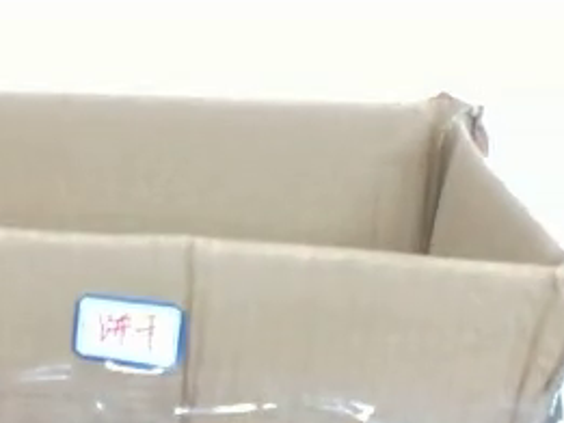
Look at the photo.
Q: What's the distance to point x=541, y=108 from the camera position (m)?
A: 0.658
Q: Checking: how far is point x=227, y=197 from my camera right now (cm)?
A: 62.9
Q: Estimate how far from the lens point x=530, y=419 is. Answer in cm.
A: 46.6
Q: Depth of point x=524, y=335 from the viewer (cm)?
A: 45.2
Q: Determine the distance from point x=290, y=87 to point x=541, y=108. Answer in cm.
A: 12.3
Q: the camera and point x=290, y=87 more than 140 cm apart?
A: no
